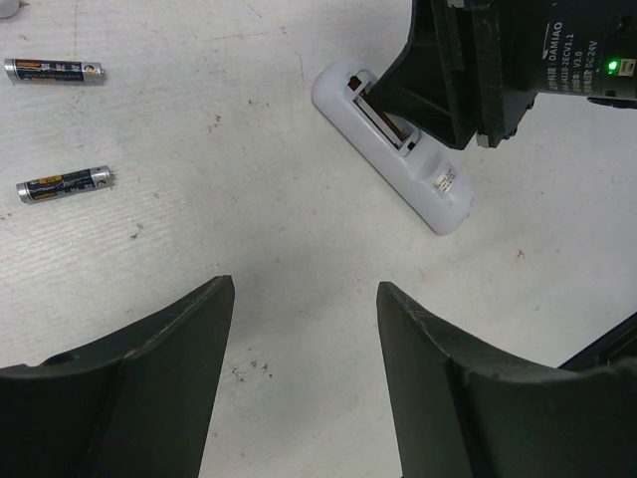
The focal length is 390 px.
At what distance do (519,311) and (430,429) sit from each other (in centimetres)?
28.4

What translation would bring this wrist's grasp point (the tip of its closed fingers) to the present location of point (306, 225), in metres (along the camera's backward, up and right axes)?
(-0.104, 0.029, -0.002)

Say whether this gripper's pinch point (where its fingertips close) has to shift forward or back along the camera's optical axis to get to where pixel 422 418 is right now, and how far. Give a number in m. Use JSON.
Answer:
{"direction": "back", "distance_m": 0.065}

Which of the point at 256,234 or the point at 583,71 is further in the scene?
the point at 256,234

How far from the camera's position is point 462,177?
0.923 feet

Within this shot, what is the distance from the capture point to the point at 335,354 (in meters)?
0.256

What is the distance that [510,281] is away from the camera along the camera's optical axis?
319 mm

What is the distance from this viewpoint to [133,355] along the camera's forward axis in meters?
0.077

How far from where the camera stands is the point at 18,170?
7.70 inches

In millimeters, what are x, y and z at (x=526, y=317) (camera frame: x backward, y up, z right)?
(-324, -61, 175)

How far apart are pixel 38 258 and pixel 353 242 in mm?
181

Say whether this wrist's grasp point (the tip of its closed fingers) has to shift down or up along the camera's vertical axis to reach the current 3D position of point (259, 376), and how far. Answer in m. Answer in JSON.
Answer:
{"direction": "down", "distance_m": 0.064}

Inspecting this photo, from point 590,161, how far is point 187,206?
0.368m

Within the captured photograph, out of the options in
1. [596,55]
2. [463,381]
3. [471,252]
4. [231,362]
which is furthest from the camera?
[471,252]

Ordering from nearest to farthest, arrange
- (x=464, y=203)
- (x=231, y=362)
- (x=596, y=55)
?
(x=596, y=55) < (x=231, y=362) < (x=464, y=203)

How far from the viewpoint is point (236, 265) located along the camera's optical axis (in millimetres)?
235

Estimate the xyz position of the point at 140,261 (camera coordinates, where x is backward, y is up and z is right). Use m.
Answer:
(-0.215, -0.010, -0.097)

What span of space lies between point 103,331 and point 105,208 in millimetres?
65

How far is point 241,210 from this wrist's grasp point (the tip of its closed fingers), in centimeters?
10.4

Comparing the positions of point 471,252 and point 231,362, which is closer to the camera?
point 231,362

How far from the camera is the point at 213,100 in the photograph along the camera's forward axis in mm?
235

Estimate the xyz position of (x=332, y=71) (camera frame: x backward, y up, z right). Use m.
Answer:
(-0.253, 0.112, 0.011)

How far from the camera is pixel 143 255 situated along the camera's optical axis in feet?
0.708

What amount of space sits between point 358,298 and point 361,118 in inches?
4.66

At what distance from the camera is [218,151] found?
0.235 meters

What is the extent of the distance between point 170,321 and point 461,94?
16.7 centimetres

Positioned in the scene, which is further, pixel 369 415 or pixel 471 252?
pixel 471 252
